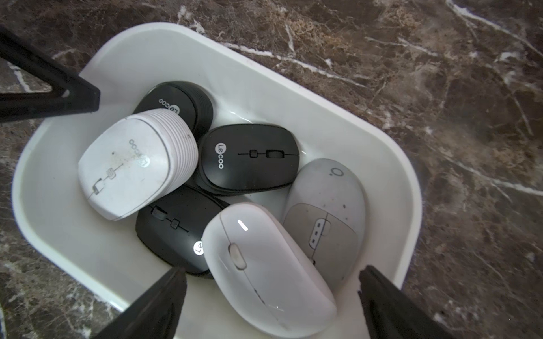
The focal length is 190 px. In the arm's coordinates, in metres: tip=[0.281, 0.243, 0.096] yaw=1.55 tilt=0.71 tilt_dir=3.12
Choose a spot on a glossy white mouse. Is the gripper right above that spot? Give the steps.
Glossy white mouse: at (258, 264)
Going straight down, the gripper lands at: (270, 268)
Offset right in the picture ≈ -0.008 m
Offset up in the picture ≈ 0.002 m
Picture right, in the arm's axes = (cos(yaw), sin(yaw)) = (cos(1.55), sin(1.55)) = (0.021, 1.000)
Picture up, in the arm's axes = (-sin(yaw), cos(yaw)) = (-1.000, 0.021)
Move = offset right · picture right + offset up · picture up = -0.008 · (0.021, 1.000) + 0.002 · (-1.000, 0.021) = (-0.002, -0.008) m
Goal = tip + move = (0.281, 0.243) + (-0.002, -0.008) = (0.279, 0.235) m
Distance to move = √((-0.002)² + (-0.008)²) = 0.008 m
Lined up (within 0.02 m)? 0.008 < 0.02, so yes
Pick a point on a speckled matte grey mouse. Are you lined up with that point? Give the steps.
Speckled matte grey mouse: at (325, 205)
Going straight down, the gripper lands at: (270, 268)
Offset right in the picture ≈ 0.042 m
Offset up in the picture ≈ 0.038 m
Picture right, in the arm's axes = (cos(yaw), sin(yaw)) = (cos(1.55), sin(1.55)) = (0.021, 1.000)
Picture up, in the arm's axes = (-sin(yaw), cos(yaw)) = (-1.000, 0.021)
Move = offset right · picture right + offset up · picture up = 0.042 · (0.021, 1.000) + 0.038 · (-1.000, 0.021) = (-0.037, 0.043) m
Goal = tip + move = (0.281, 0.243) + (-0.037, 0.043) = (0.244, 0.286) m
Distance to move = √((-0.037)² + 0.043²) = 0.057 m
Lined up (within 0.02 m)? 0.057 ≥ 0.02, so no
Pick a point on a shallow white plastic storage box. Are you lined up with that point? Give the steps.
Shallow white plastic storage box: at (164, 50)
Going straight down, the gripper lands at: (270, 268)
Offset right in the picture ≈ -0.090 m
Offset up in the picture ≈ 0.157 m
Picture right, in the arm's axes = (cos(yaw), sin(yaw)) = (cos(1.55), sin(1.55)) = (0.021, 1.000)
Picture up, in the arm's axes = (-sin(yaw), cos(yaw)) = (-1.000, 0.021)
Move = offset right · picture right + offset up · picture up = -0.090 · (0.021, 1.000) + 0.157 · (-1.000, 0.021) = (-0.159, -0.087) m
Goal = tip + move = (0.281, 0.243) + (-0.159, -0.087) = (0.122, 0.156) m
Distance to move = √((-0.159)² + (-0.087)²) = 0.181 m
Lined up (within 0.02 m)? 0.181 ≥ 0.02, so no
